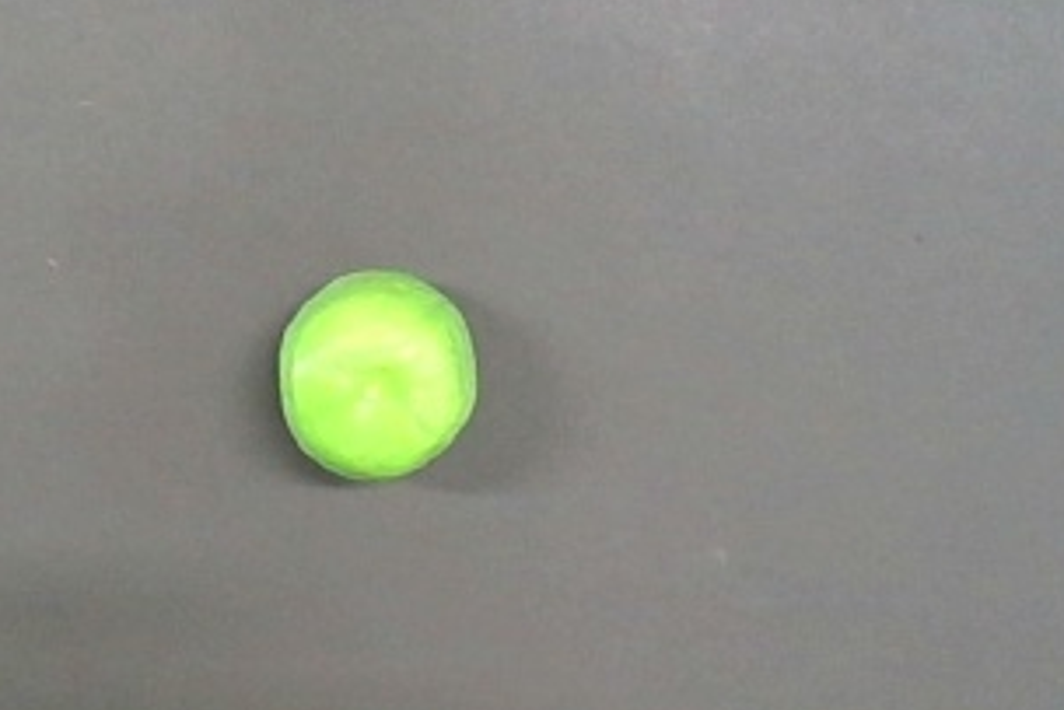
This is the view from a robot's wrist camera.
Prompt: Tell me how wide the apple is. Roughly is fine.
Response: 7 centimetres

Prompt: How far away from the viewer does the apple sit? Roughly is fine.
Response: 46 centimetres

